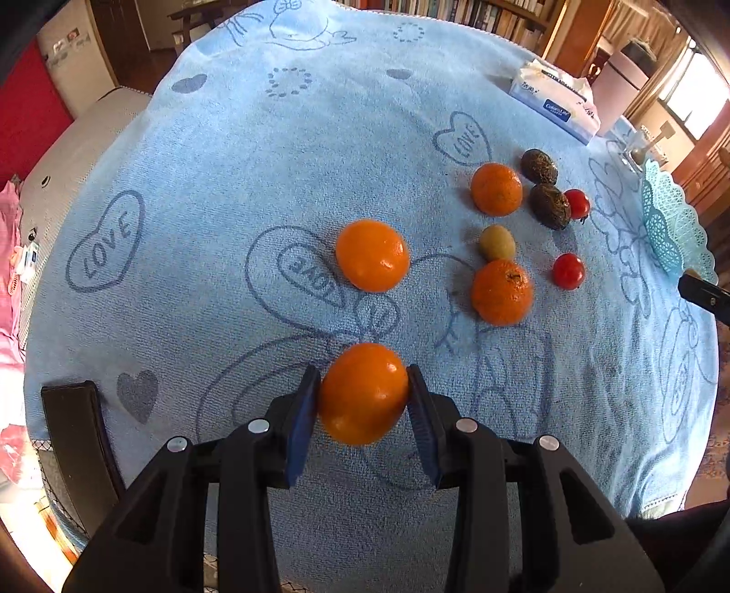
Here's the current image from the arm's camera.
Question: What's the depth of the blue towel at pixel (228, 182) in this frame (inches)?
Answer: Somewhere near 6.9 in.

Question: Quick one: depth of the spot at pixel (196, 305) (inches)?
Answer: 5.8 in, roughly.

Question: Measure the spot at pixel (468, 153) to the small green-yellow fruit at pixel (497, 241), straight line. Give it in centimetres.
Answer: Somewhere around 10.3 cm.

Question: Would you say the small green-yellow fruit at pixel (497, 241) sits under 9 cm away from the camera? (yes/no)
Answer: No

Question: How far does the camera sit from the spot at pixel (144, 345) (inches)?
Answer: The depth is 5.2 in.

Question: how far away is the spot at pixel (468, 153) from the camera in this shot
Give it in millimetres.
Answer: Somewhere near 208 mm.

